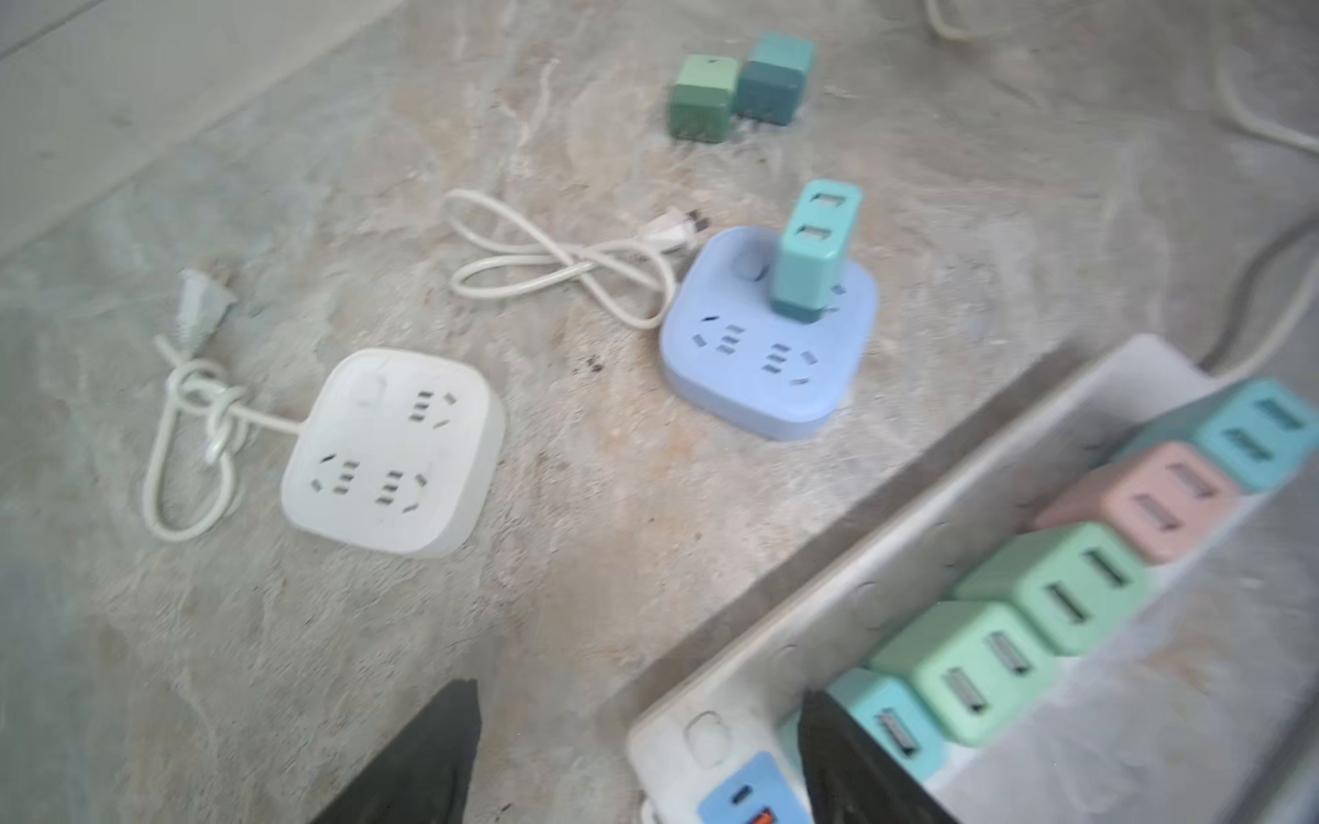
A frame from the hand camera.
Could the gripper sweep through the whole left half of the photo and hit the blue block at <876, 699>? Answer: No
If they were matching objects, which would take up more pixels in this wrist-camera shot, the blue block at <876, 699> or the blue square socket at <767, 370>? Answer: The blue block
